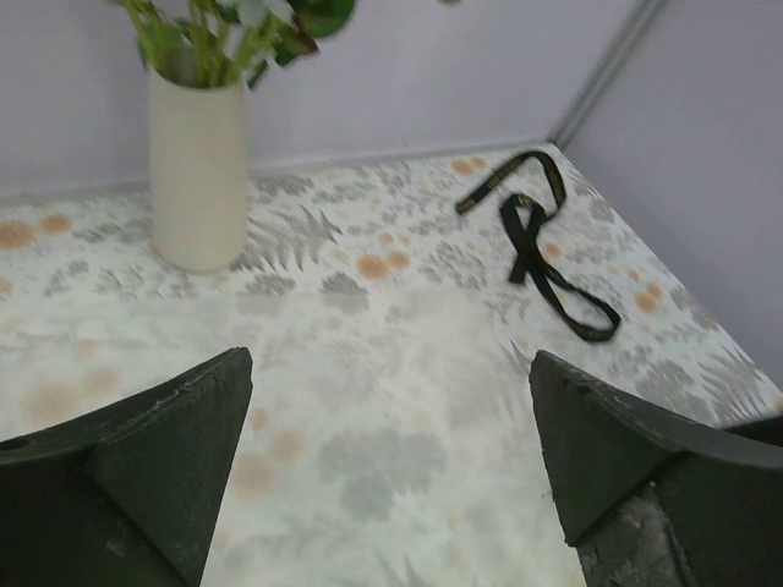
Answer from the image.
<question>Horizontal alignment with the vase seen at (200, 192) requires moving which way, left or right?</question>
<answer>Left</answer>
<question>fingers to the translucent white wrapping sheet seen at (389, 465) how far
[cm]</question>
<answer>34.3cm</answer>
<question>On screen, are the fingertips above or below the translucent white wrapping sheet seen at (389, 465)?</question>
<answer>Above</answer>
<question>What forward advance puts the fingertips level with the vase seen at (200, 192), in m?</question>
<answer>0.276m</answer>
